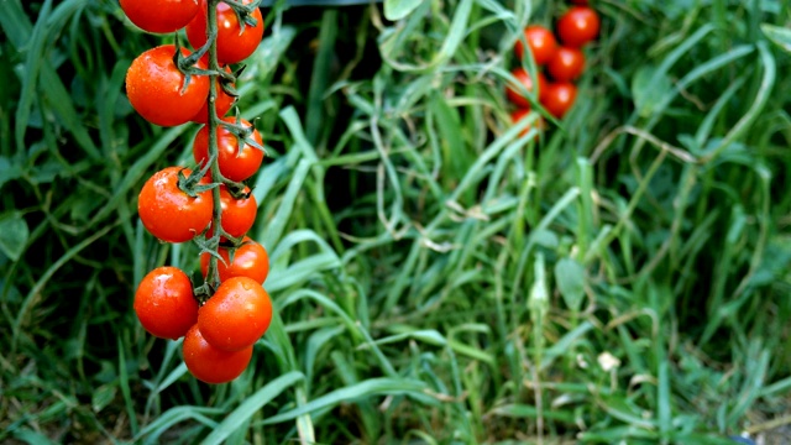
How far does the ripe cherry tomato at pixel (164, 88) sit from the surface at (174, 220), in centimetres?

approx. 5.1 centimetres

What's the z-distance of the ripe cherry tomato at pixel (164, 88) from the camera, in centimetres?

approx. 45.4 centimetres

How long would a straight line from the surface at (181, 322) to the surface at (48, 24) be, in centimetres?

approx. 22.3 centimetres

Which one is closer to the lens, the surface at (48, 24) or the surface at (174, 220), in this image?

the surface at (174, 220)

